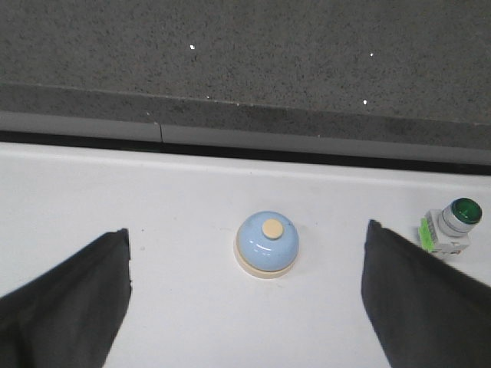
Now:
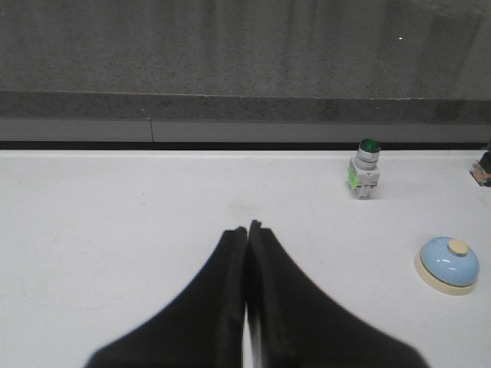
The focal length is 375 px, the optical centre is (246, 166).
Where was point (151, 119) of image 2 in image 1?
[160, 124]
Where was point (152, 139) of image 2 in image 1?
[161, 140]
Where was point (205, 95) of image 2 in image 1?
[237, 103]
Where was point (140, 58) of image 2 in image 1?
[150, 23]
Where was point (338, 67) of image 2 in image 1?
[429, 54]
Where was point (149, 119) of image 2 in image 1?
[157, 124]
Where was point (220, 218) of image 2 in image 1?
[244, 282]
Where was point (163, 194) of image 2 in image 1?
[172, 235]
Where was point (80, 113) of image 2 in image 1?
[64, 111]
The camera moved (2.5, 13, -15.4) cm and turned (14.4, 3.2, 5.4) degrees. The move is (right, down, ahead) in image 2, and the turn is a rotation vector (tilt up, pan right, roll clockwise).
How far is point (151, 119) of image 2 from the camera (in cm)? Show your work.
Same point in image 1: (160, 124)
Lens distortion: small
With the camera's turn undone = (160, 124) rotated by (-14.4, -3.2, -5.4) degrees = (138, 228)
Parallax in y = 228 - 119 = 109 px
Pixels from centre = 228 - 166 = 62 px
Depth = (focal length * move down - pixels from centre * move ahead) / parallax = (375 * 13 - 62 * (-15.4)) / 109 = (4875 - (-954.8)) / 109 = 5829.8 / 109 = 53.5 cm
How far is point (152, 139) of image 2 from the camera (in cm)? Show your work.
Same point in image 1: (161, 140)
Lens distortion: small
With the camera's turn undone = (161, 140) rotated by (-14.4, -3.2, -5.4) degrees = (139, 245)
Parallax in y = 245 - 139 = 106 px
Pixels from centre = 245 - 166 = 79 px
Depth = (focal length * move down - pixels from centre * move ahead) / parallax = (375 * 13 - 79 * (-15.4)) / 106 = (4875 - (-1216.6)) / 106 = 6091.6 / 106 = 57.5 cm
